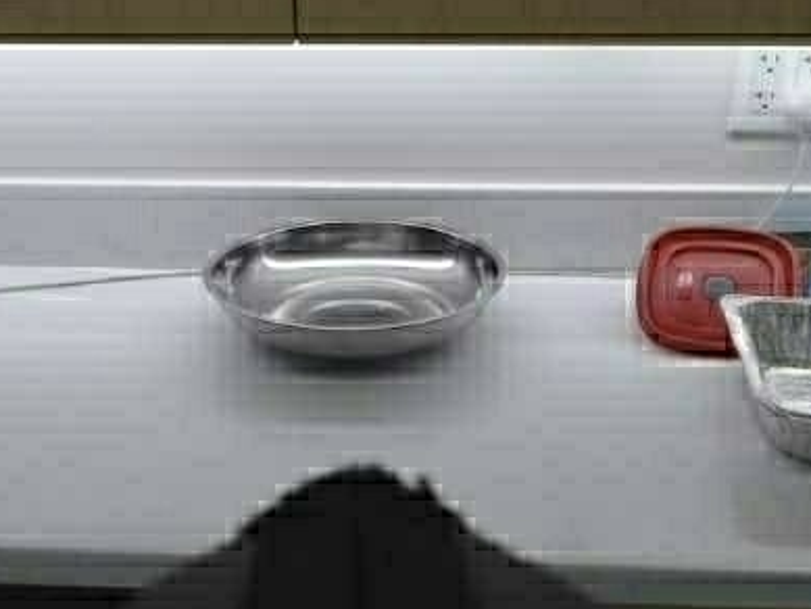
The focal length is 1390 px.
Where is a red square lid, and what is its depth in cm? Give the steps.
Location: (693, 265)
Edges: (639, 290), (797, 290)
Span in the image = 797 - 639 = 158 px
Actual span ~ 13.9 cm
Depth = focal length * actual span / span in the image = 1390 * 13.9 / 158 = 122.3 cm
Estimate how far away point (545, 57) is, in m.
1.286
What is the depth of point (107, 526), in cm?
91.4
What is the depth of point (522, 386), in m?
1.092
